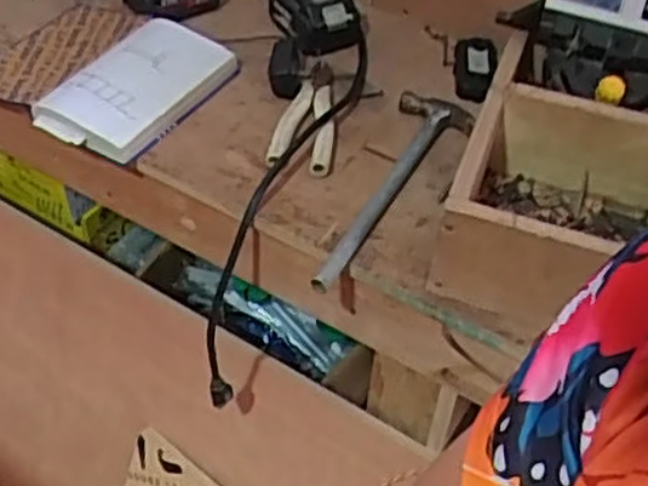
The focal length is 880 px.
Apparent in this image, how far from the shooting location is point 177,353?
1.206 m

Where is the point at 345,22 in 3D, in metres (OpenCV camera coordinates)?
(0.027, -0.277, 1.103)

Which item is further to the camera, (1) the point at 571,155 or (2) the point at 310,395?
(2) the point at 310,395

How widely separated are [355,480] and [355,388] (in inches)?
5.87

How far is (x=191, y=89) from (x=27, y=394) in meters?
0.682

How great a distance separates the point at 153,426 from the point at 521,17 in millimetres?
754

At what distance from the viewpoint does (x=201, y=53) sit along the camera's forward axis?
1.075 meters

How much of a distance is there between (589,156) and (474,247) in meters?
0.186

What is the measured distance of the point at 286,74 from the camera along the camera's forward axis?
40.54 inches

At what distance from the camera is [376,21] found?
3.719 feet

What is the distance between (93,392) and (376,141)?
2.120 ft

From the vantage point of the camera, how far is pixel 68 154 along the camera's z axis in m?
1.033

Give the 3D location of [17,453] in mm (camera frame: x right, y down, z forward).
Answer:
(-520, 358, 1484)

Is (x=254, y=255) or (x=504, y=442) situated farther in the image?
(x=254, y=255)

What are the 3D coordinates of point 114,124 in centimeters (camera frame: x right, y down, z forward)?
(-23.1, -13.1, 96.6)

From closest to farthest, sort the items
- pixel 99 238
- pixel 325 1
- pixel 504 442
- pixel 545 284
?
pixel 504 442 < pixel 545 284 < pixel 325 1 < pixel 99 238

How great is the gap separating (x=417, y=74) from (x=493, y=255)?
37.3 cm

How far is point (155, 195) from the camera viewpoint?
1000 millimetres

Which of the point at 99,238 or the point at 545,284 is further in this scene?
the point at 99,238

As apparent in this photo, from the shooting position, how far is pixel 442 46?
43.91 inches

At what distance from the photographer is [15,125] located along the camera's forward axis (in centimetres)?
107.4

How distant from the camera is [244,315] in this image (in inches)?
54.23

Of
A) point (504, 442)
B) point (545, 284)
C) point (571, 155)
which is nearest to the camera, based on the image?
point (504, 442)
